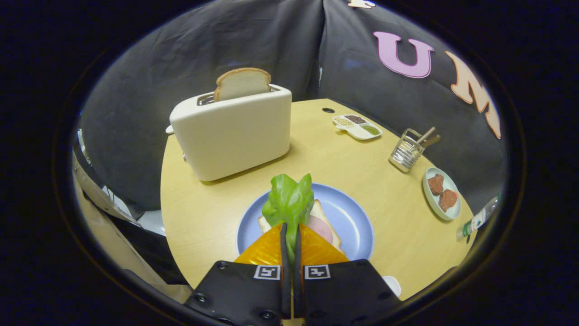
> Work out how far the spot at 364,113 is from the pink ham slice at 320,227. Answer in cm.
69.4 cm
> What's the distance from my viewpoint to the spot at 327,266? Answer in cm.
6.5 cm
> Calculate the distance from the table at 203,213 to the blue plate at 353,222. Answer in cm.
26.8 cm
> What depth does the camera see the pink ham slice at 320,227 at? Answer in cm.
19.7 cm
